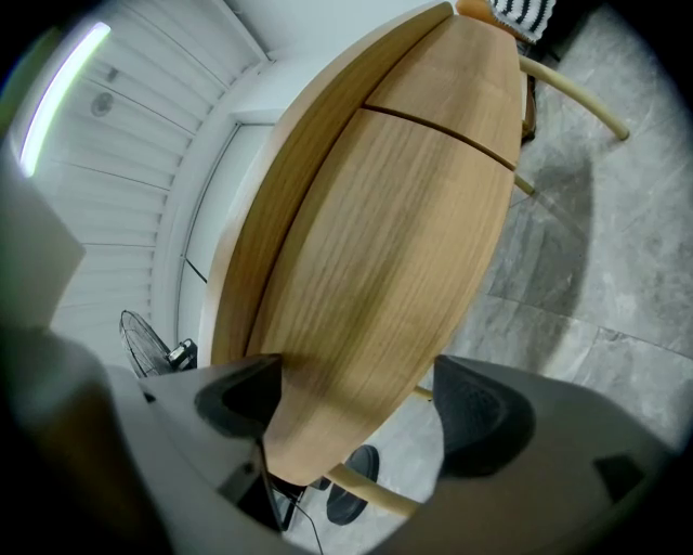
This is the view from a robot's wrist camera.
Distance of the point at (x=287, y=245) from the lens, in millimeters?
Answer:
77
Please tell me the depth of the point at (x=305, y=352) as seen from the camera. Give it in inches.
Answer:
3.1
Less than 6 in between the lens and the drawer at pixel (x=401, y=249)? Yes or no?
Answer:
Yes
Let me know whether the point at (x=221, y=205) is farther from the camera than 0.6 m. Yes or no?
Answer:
Yes
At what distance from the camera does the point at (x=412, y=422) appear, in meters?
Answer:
0.478
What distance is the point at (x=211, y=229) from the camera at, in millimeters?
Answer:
1376
